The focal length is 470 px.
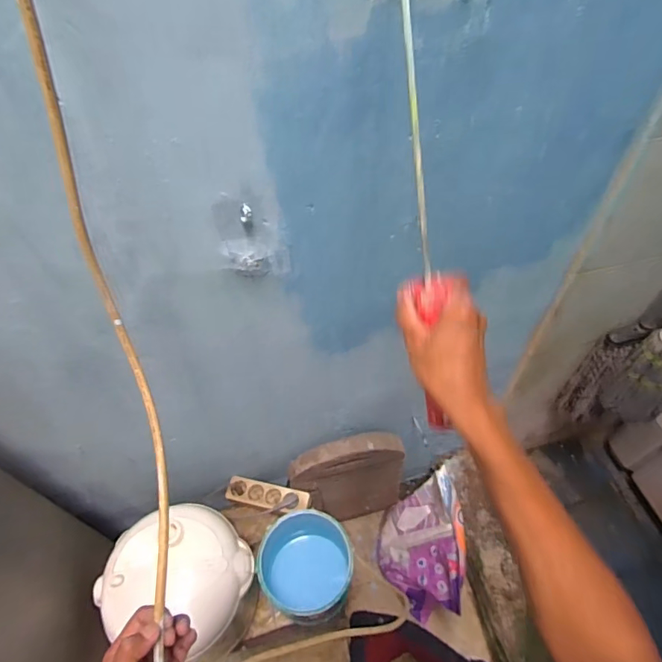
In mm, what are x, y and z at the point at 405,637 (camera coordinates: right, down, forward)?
(207, 846, 1287)

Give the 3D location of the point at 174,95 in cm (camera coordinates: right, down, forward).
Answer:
(-14.9, -22.4, 44.3)

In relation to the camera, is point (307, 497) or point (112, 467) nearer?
point (112, 467)

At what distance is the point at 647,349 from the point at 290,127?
83.4 centimetres

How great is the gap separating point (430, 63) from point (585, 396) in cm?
91.2

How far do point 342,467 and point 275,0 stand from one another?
2.998 feet

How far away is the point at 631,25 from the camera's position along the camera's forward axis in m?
0.491

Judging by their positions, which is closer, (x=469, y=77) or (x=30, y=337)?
(x=469, y=77)

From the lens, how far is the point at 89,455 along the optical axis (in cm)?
89.7

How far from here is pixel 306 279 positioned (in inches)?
26.55

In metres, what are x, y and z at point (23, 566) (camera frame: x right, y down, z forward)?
(-0.468, 0.359, 0.709)

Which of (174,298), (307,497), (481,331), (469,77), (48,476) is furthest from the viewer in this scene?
(307,497)

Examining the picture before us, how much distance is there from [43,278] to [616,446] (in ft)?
5.094

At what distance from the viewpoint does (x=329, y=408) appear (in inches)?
39.42

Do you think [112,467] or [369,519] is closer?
[112,467]

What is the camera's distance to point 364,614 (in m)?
1.342

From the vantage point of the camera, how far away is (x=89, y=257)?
1.356ft

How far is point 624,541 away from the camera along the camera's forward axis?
54.27 inches

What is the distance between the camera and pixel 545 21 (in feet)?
1.542

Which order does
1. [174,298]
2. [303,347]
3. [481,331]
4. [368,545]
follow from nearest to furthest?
[481,331]
[174,298]
[303,347]
[368,545]

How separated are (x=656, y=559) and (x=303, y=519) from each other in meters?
1.081

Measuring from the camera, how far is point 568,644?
1.125 feet

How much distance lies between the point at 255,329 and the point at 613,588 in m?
0.551
